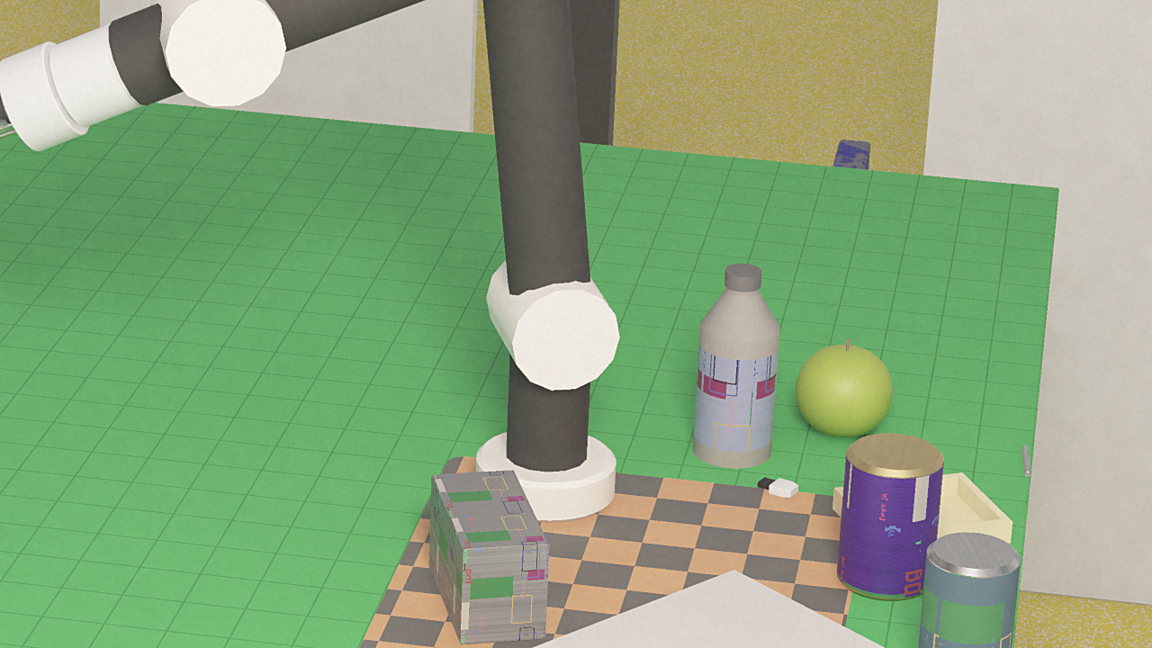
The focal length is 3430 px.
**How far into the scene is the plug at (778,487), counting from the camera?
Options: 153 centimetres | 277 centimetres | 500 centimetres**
277 centimetres

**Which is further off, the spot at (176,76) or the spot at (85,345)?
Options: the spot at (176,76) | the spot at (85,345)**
the spot at (85,345)

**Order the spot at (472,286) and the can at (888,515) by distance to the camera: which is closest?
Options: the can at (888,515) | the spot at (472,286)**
the can at (888,515)

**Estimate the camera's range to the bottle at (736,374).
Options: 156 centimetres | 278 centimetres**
278 centimetres

